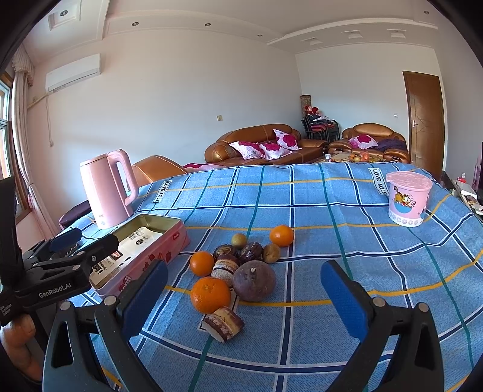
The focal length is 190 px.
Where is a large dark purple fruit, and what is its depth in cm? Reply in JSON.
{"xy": [254, 281], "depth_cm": 18.2}
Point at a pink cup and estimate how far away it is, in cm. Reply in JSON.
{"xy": [403, 213], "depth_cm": 24.6}
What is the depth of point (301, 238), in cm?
29.1
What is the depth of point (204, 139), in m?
2.636
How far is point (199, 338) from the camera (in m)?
0.159
